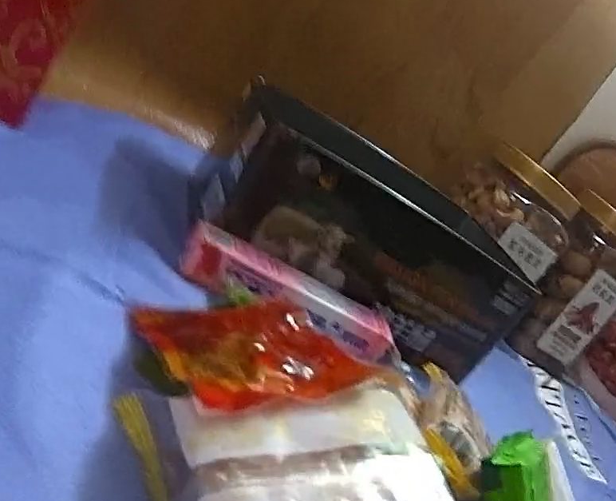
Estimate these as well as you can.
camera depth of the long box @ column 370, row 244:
31.7cm
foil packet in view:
True
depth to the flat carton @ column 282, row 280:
29.3cm
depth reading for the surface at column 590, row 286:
50.4cm
